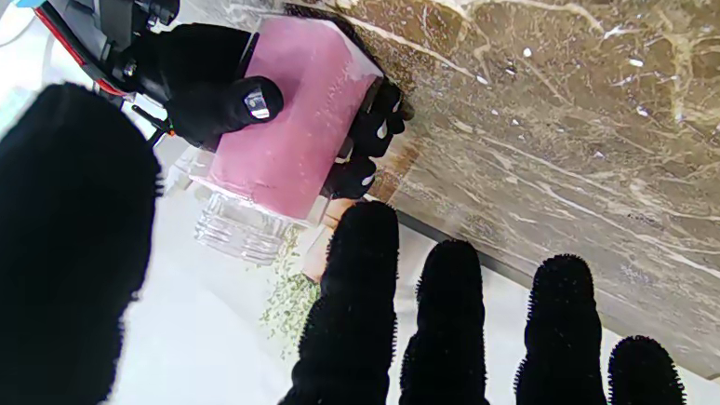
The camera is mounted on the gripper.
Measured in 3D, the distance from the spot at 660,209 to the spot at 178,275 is 930 millimetres.
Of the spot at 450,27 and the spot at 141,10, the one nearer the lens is the spot at 450,27.
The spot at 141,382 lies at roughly 938 millimetres from the camera.
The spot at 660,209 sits 248 millimetres from the camera.
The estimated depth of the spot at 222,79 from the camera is 309 millimetres.
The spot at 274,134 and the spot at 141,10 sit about 88 millimetres from each other.
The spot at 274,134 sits 285 millimetres from the camera.
